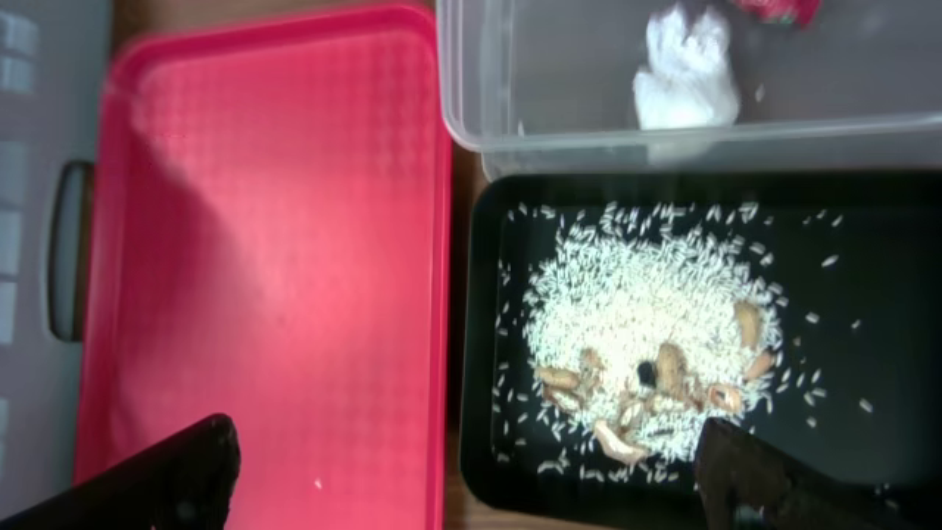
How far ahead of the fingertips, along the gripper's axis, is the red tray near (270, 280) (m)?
0.240 meters from the fingertips.
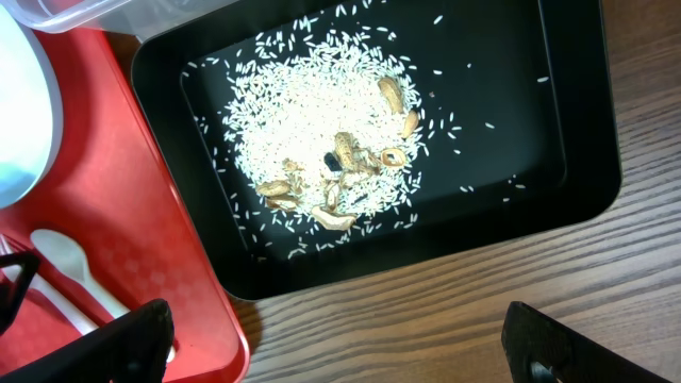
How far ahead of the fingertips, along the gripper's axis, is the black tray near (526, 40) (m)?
0.171 meters from the fingertips.
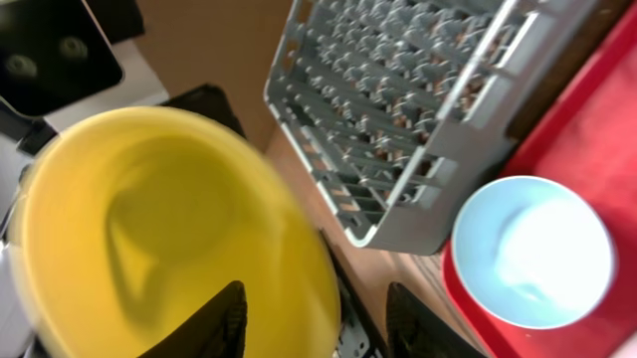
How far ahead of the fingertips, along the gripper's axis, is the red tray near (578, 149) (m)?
0.186 meters from the fingertips.
